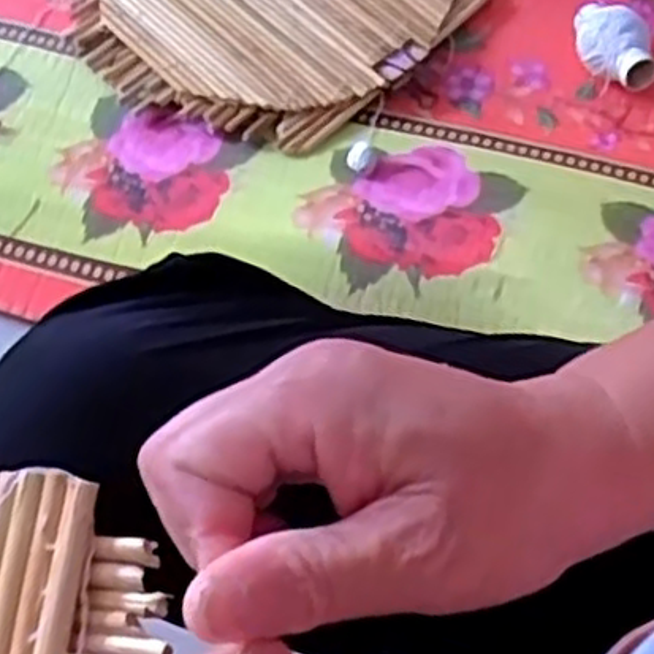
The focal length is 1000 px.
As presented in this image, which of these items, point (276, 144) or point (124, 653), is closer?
point (124, 653)

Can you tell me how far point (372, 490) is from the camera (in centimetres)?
23.2

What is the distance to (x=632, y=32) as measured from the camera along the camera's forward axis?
2.741 feet

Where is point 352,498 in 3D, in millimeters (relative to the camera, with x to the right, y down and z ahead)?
(6, 39, 234)

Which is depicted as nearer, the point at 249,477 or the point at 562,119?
the point at 249,477

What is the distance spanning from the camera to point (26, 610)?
1.047 ft

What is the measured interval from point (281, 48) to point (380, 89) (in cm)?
9.7

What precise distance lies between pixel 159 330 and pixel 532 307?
40.4 centimetres

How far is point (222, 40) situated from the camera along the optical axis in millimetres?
880

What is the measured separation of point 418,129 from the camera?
0.862m

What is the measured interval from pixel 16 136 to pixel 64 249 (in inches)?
5.10

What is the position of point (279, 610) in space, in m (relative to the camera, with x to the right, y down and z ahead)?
(-0.010, 0.060, 0.217)

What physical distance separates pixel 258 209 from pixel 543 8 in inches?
13.42

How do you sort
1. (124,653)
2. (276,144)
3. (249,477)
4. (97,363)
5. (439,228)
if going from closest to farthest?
(249,477), (124,653), (97,363), (439,228), (276,144)

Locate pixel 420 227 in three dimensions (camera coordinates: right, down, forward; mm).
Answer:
(72, -77, 770)

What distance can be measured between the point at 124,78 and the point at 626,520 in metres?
0.733

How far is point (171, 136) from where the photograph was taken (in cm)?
85.8

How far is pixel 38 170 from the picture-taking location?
85.4 cm

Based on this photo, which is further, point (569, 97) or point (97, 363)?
point (569, 97)

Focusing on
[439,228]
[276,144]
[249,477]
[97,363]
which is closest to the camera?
[249,477]

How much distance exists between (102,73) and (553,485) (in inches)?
29.44

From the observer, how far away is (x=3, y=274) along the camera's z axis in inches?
32.10

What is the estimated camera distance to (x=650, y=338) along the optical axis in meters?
0.288
